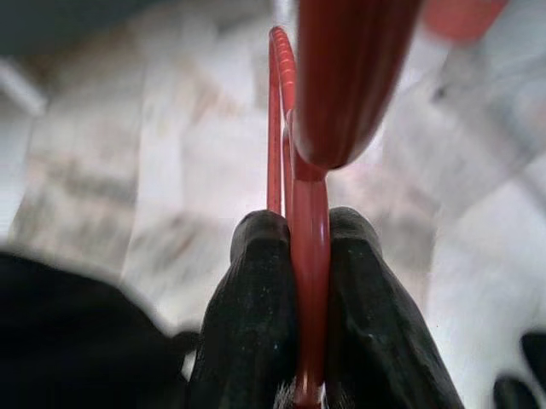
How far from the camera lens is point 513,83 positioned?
0.870 metres

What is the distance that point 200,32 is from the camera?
102.0 centimetres

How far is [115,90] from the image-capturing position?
962mm

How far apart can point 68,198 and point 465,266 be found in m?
0.920

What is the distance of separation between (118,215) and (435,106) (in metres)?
0.821

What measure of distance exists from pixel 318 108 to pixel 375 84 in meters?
0.011

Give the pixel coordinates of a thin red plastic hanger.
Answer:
(309, 214)

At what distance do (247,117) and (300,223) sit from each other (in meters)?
0.858

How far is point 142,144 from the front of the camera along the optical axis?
35.02 inches

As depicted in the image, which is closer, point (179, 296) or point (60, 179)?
point (179, 296)

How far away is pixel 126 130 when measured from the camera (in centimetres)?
90.9

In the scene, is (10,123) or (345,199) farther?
(10,123)

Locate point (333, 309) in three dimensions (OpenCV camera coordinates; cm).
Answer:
(1.0, 1.9, 6.5)

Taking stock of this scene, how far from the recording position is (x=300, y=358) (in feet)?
0.219

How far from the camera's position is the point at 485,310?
663 millimetres

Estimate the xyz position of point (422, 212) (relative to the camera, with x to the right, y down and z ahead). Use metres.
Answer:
(0.316, 0.012, 0.756)

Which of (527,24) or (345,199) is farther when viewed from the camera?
(527,24)

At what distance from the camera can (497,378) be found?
2.033 ft
